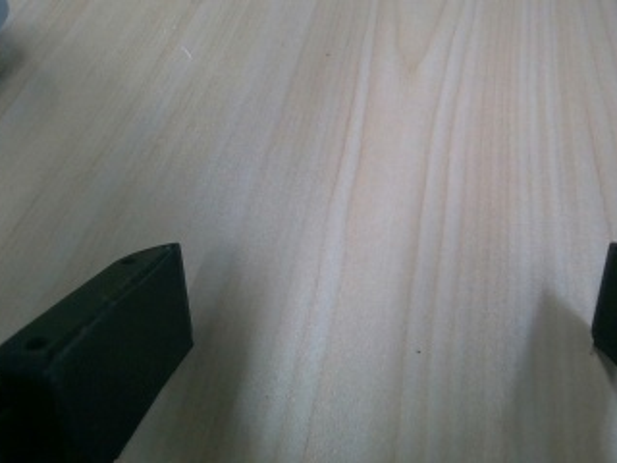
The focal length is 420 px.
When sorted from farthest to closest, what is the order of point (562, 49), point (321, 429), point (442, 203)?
point (562, 49), point (442, 203), point (321, 429)

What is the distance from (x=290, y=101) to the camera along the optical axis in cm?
13.4

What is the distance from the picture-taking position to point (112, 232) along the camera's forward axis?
0.116 m

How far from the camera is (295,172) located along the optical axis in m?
0.121

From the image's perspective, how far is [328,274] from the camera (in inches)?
4.19

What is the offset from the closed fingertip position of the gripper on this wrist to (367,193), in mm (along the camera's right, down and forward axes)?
(-4, -18, 5)

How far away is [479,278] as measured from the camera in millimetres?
103

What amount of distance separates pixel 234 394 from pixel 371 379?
1.21 inches

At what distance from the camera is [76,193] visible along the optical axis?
0.401 feet

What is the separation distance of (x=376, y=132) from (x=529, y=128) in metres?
0.048

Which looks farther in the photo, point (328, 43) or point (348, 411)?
point (328, 43)

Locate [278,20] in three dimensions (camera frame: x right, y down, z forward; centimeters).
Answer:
(-1.0, -7.6, 15.2)

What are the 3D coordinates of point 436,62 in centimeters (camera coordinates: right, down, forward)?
(4.4, -5.8, 13.9)

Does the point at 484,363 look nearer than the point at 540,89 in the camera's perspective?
Yes

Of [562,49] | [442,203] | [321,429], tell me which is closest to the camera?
[321,429]

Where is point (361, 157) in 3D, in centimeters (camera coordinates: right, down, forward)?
(1.6, -2.2, 12.2)

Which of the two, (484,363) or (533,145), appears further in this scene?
(533,145)

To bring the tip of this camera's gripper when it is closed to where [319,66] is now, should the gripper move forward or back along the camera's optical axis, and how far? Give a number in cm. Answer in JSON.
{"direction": "forward", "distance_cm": 2.8}

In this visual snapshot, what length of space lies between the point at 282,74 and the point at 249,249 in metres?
0.064

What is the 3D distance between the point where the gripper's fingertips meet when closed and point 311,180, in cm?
3.1

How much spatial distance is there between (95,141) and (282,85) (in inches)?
2.31

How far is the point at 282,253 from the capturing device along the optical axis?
0.110 metres

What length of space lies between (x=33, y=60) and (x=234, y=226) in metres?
0.096

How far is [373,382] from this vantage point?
94 mm

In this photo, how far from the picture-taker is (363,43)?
5.69 inches

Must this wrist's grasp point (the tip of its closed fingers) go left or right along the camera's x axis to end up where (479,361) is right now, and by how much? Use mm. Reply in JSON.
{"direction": "right", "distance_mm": 19}

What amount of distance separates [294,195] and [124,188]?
0.156 feet
